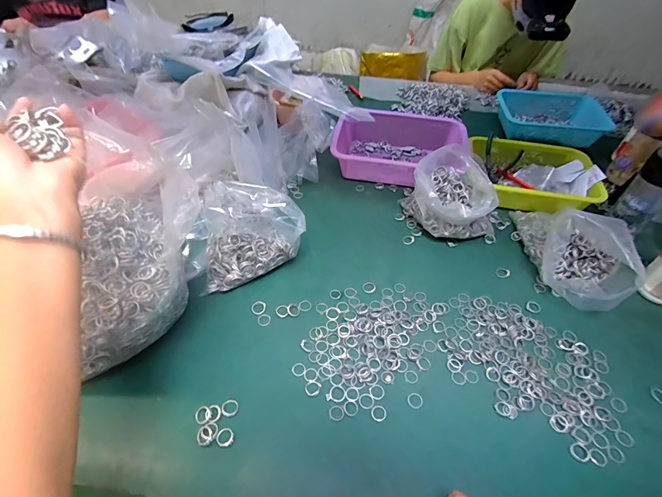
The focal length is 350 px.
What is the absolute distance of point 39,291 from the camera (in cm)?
22.9

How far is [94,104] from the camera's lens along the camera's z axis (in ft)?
2.556

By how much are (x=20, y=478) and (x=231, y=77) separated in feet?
2.816

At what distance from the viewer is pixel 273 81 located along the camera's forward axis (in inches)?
35.03

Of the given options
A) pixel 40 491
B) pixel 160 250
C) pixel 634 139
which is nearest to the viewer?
pixel 40 491

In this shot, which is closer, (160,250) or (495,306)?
(160,250)

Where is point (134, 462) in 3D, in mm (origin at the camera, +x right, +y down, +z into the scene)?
(-229, 249, 409)

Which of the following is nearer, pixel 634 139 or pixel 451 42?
pixel 634 139

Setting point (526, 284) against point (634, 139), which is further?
point (634, 139)

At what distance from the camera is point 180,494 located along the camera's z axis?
0.397 metres

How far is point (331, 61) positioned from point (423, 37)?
492 mm

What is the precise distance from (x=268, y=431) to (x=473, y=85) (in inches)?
47.96

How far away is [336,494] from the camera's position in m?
0.415

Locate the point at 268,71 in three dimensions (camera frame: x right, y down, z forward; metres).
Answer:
(-0.160, -0.455, 0.901)

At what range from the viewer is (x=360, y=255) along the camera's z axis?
66.9 centimetres

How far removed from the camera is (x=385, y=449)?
0.442 m

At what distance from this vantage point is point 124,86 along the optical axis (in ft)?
3.080

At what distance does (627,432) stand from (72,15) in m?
1.907

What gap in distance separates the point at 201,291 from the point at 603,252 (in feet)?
2.321

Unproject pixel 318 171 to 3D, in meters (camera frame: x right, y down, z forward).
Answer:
(-0.030, -0.179, 0.813)

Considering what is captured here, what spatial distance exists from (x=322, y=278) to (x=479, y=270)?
0.956 feet

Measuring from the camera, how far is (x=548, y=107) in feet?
3.380

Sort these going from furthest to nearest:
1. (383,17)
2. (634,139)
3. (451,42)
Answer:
1. (383,17)
2. (451,42)
3. (634,139)
